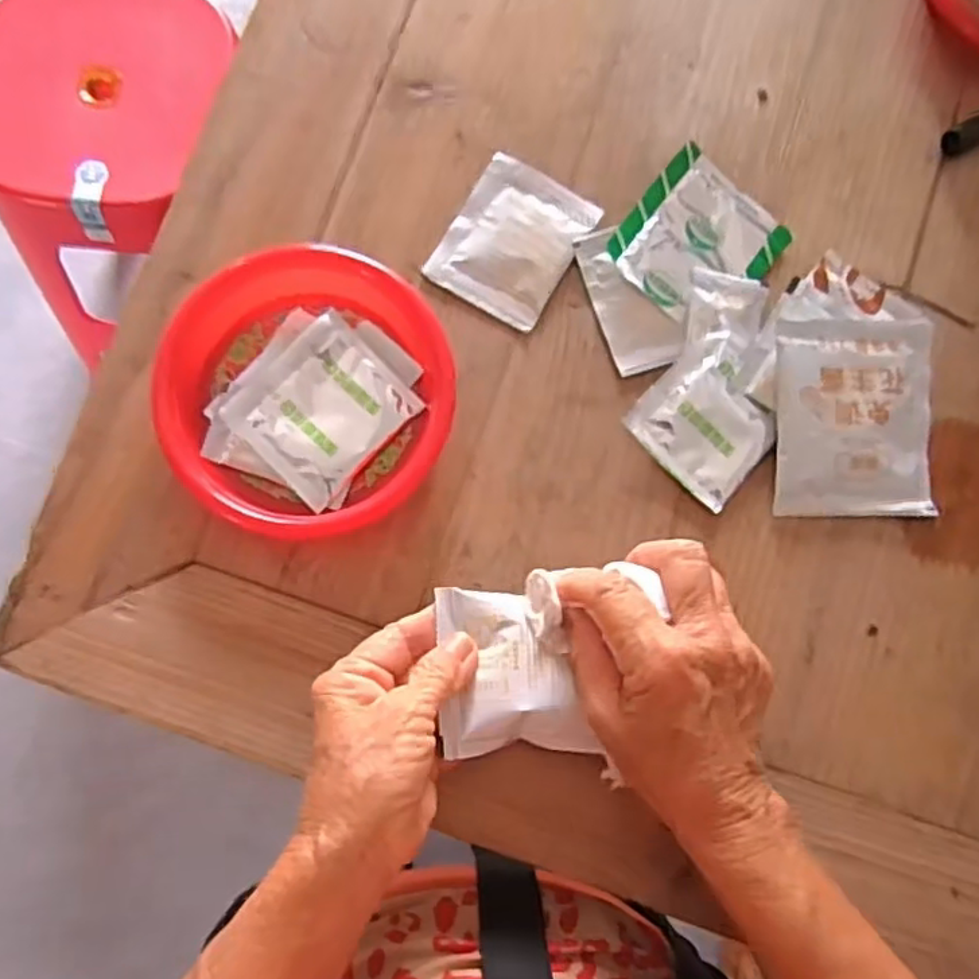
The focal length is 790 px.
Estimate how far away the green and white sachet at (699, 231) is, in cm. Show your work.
Opposite edges: (653, 180), (762, 282)
Actual size ≈ 7.6 cm
Size in pixels = sqrt((762 - 653)^2 + (282 - 180)^2) = 149 px
Depth = focal length * actual size / size in pixels = 790 * 7.6 / 149 = 40.3 cm
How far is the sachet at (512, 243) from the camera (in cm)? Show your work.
Opposite edges: (550, 178), (471, 305)
Actual size ≈ 7.8 cm
Size in pixels = sqrt((550 - 471)^2 + (305 - 178)^2) = 150 px
Depth = focal length * actual size / size in pixels = 790 * 7.8 / 150 = 41.1 cm
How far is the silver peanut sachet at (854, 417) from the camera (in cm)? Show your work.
Opposite edges: (854, 319), (854, 517)
Actual size ≈ 9.8 cm
Size in pixels = 517 - 319 = 198 px
Depth = focal length * actual size / size in pixels = 790 * 9.8 / 198 = 39.1 cm
